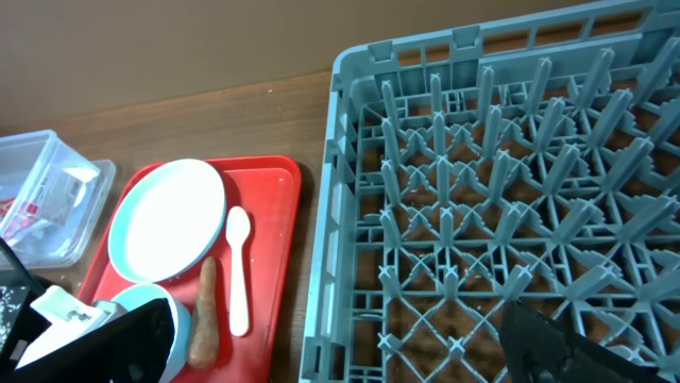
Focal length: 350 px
Which way should I jog the tool to line it up with the grey dishwasher rack at pixel <510, 192>, left or right?
right

Depth of the grey dishwasher rack at pixel <510, 192> from the viewer?
0.373 m

